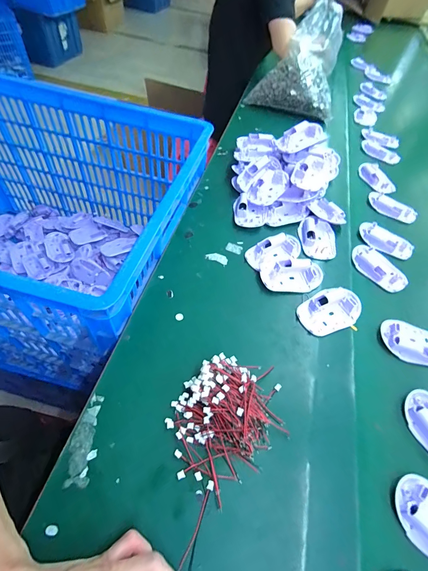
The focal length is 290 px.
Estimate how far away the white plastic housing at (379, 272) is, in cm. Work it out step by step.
Edges: (353, 250), (405, 287)
Actual size ≈ 10.8 cm
Size in the image = √((405 - 353)² + (287 - 250)²) = 64 px
Depth = focal length · actual size / size in the image = 290 · 10.8 / 64 = 48.9 cm
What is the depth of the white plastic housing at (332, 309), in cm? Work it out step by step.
Edges: (299, 321), (360, 300)
Actual size ≈ 9.3 cm
Size in the image = √((360 - 299)² + (321 - 300)²) = 65 px
Depth = focal length · actual size / size in the image = 290 · 9.3 / 65 = 41.5 cm
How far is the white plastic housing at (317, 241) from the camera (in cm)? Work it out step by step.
Edges: (313, 216), (313, 259)
Actual size ≈ 7.5 cm
Size in the image = 259 - 216 = 43 px
Depth = focal length · actual size / size in the image = 290 · 7.5 / 43 = 50.6 cm
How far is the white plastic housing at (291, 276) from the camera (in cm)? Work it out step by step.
Edges: (259, 275), (323, 275)
Actual size ≈ 9.9 cm
Size in the image = 323 - 259 = 64 px
Depth = focal length · actual size / size in the image = 290 · 9.9 / 64 = 44.9 cm
